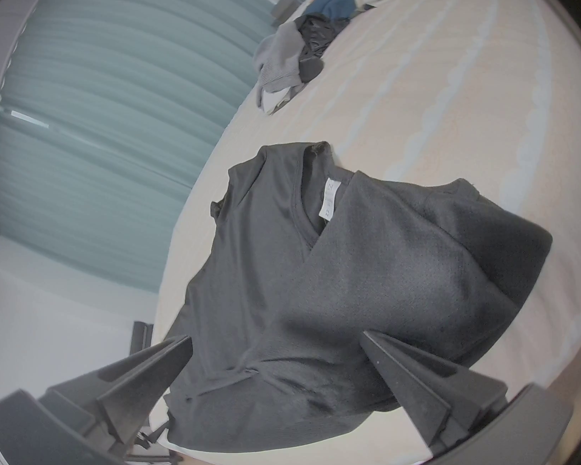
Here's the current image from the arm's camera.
Input: What's the distance from my viewpoint to pixel (431, 192)?
Output: 97 mm
Input: For this image, determine the depth of pixel (144, 263).
Output: 1792 mm
Input: How far back from the lens is pixel (120, 264)?
Output: 1641 mm
Input: What's the depth of pixel (268, 136) in this frame?
Output: 352 mm
Input: Tell me if pixel (186, 156) is farther away than pixel (421, 165).
Output: Yes
